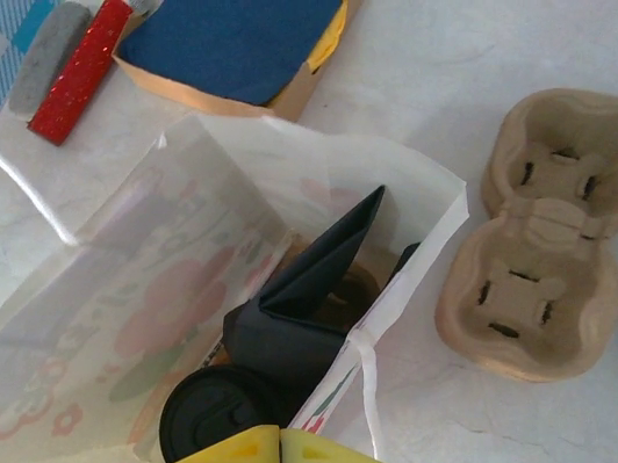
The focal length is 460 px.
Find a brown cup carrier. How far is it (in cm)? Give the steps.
Location: (530, 301)
Edges: (504, 374), (605, 95)
Apparent span = √((605 - 504)² + (374 - 95)²) = 297 px
True span ≈ 21.5 cm
Depth = focal length · true span / apparent span = 460 · 21.5 / 297 = 33.3 cm
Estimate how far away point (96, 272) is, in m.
0.213
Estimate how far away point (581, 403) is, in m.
0.364
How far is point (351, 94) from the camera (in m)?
0.476
